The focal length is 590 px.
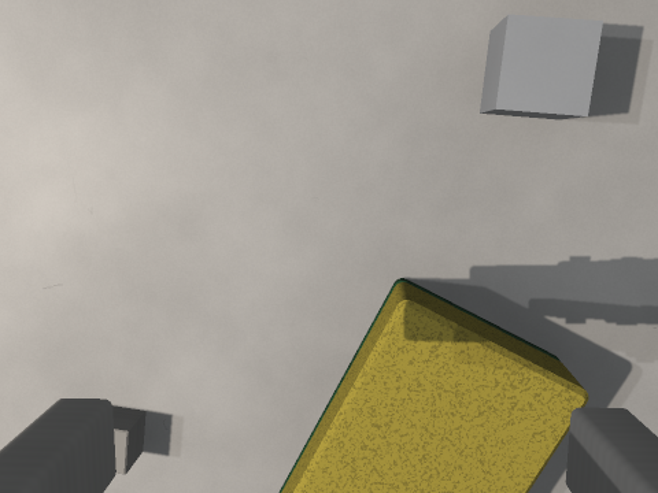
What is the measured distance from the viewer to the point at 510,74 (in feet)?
0.60

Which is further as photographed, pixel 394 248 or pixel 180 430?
pixel 180 430

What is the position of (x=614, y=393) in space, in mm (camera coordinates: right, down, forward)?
(111, 57, 229)

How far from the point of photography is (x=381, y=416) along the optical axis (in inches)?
7.90

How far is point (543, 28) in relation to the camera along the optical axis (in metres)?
0.18

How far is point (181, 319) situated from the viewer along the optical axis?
0.24m

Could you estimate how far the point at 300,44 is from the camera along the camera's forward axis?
0.21 m

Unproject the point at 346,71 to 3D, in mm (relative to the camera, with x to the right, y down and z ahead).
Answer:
(6, -64, 215)

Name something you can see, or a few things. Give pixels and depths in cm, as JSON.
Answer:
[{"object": "cube", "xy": [128, 437], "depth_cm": 22.7}, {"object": "block", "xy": [540, 67], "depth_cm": 18.3}, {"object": "sponge", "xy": [437, 407], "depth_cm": 19.8}]

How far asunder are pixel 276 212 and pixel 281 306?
37 millimetres

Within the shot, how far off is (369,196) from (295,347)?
67 mm

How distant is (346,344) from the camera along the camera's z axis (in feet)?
0.77

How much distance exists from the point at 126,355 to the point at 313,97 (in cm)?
12.9

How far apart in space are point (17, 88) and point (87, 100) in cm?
2.8

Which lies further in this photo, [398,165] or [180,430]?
[180,430]

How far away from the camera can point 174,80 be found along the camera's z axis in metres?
0.22

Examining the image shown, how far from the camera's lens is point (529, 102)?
18.5 centimetres
